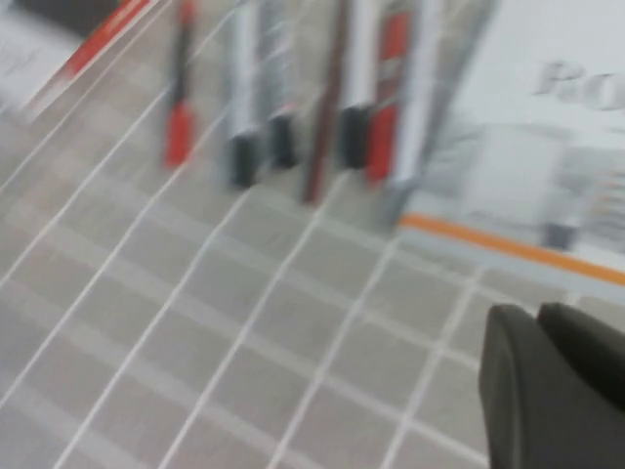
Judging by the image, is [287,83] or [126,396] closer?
[126,396]

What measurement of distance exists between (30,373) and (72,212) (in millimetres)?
101

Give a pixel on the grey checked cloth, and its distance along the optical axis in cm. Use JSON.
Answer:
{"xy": [196, 322], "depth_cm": 32.3}

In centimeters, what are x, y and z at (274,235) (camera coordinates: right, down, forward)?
(-1.8, -0.3, 34.7)

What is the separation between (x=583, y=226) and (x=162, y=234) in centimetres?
23.5

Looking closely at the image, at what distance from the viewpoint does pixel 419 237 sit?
1.070 feet

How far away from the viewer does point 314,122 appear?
382 mm

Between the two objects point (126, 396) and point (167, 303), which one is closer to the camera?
point (126, 396)

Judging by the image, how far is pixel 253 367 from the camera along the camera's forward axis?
0.307 metres

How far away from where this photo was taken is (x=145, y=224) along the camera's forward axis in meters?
0.357

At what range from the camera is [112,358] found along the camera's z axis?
0.319 metres

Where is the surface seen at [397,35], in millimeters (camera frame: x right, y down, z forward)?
(65, -143, 412)

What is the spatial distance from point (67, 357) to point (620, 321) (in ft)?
0.946

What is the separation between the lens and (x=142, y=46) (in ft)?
1.422

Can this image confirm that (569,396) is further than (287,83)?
No

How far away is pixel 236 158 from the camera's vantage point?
1.221 feet

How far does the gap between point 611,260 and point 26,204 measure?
13.35 inches

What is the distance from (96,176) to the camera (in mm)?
379
